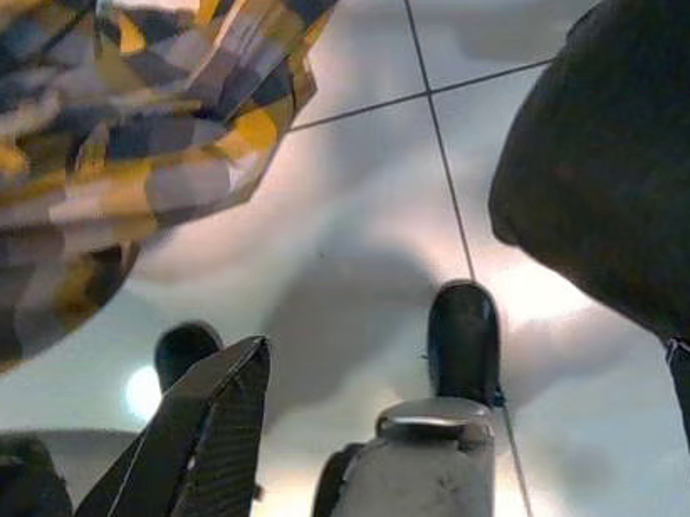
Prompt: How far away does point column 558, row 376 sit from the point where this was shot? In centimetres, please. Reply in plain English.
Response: Approximately 63.9 cm.

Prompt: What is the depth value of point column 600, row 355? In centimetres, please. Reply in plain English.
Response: Depth: 62.9 cm.

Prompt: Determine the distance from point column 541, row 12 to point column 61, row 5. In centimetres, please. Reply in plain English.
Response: Around 44.2 cm.

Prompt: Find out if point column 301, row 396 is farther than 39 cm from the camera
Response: Yes.

